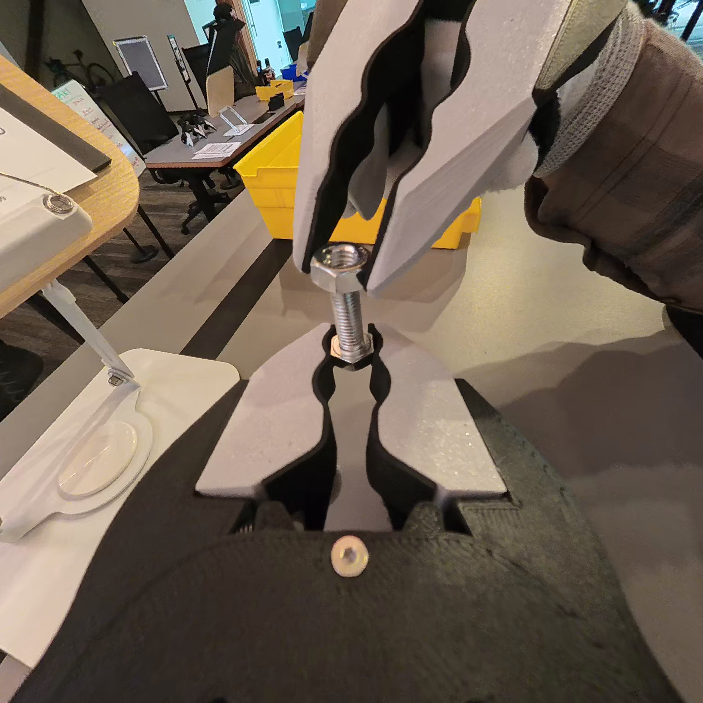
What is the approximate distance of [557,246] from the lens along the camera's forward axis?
35.5cm

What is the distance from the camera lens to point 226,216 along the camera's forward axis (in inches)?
20.20

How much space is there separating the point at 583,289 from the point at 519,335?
98 millimetres

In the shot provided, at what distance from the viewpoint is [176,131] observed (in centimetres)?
259.7

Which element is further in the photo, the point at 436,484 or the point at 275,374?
the point at 275,374

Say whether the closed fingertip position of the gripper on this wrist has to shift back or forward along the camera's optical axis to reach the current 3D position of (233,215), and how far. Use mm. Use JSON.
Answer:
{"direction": "forward", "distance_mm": 370}

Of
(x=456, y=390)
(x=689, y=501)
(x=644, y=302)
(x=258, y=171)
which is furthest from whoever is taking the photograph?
(x=258, y=171)

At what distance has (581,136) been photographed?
15.8cm

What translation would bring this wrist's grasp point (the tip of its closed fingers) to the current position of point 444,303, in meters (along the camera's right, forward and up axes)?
(0.101, 0.178, 0.042)

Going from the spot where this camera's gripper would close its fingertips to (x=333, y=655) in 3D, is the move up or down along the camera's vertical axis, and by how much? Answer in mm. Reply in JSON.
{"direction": "down", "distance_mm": 51}

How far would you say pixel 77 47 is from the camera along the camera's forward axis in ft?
16.396

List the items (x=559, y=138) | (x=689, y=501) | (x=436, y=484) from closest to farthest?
1. (x=436, y=484)
2. (x=559, y=138)
3. (x=689, y=501)

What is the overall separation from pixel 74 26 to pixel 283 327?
8395 millimetres

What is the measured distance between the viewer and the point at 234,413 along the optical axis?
0.266 ft

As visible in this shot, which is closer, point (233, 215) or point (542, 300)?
point (542, 300)

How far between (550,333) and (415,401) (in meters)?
0.261

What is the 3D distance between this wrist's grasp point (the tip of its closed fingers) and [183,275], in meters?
0.378

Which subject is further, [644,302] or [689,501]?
[644,302]

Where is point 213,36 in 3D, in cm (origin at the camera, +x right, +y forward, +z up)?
(-80.7, 172.7, 184.3)

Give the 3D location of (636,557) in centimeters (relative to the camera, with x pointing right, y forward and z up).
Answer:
(16.9, 17.5, -12.2)

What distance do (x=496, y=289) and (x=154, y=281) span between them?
45.0cm

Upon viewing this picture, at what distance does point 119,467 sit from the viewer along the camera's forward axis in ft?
0.788

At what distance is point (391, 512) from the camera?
0.203 meters

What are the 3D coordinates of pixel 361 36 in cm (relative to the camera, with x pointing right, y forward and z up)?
(0.3, 9.2, 9.8)

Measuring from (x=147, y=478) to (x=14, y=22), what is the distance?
27.286 feet

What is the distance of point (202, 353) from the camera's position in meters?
0.321

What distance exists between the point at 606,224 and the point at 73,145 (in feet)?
1.137
